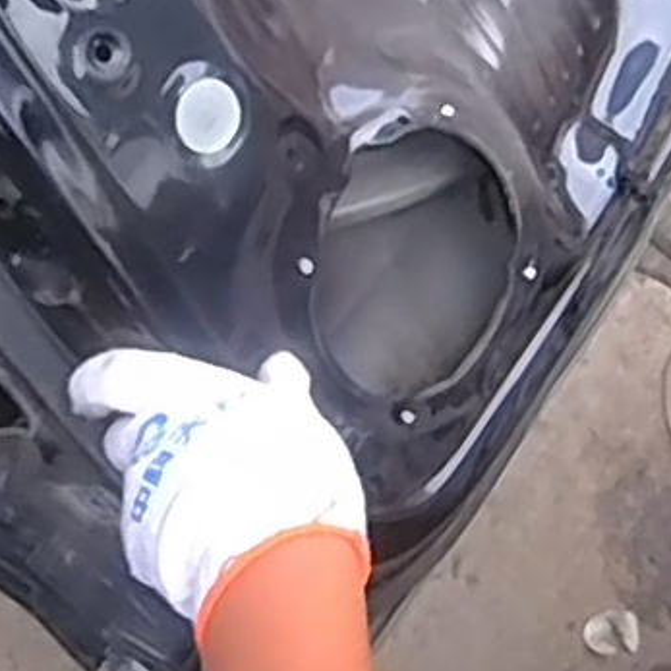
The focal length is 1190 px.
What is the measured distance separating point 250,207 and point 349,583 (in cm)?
18.4

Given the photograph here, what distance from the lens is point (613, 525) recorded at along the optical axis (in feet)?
2.583

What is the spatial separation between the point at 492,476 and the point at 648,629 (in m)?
0.140

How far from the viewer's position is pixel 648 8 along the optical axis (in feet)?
2.555

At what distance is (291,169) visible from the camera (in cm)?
54.6

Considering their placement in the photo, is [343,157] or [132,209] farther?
[343,157]

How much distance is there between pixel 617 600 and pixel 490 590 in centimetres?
8.3

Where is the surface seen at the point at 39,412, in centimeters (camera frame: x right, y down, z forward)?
(-13.3, 3.5, 54.3)

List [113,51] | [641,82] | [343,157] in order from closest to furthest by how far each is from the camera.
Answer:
[113,51] → [343,157] → [641,82]

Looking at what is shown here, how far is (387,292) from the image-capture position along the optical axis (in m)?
0.747

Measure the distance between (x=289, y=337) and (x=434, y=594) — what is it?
27.7 cm

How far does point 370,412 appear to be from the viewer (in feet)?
1.970

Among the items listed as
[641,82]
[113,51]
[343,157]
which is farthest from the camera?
[641,82]

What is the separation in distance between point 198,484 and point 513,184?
289 millimetres

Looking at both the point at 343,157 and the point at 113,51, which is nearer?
the point at 113,51

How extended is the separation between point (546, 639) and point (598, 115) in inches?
12.96

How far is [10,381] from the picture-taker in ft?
1.743

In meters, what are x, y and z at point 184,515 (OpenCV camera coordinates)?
(-0.055, 0.065, 0.433)

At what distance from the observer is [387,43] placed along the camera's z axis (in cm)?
60.1

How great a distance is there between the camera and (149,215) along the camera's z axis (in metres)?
0.496

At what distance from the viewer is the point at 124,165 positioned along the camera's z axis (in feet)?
1.606

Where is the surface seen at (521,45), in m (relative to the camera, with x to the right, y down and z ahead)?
(0.108, -0.167, 0.700)
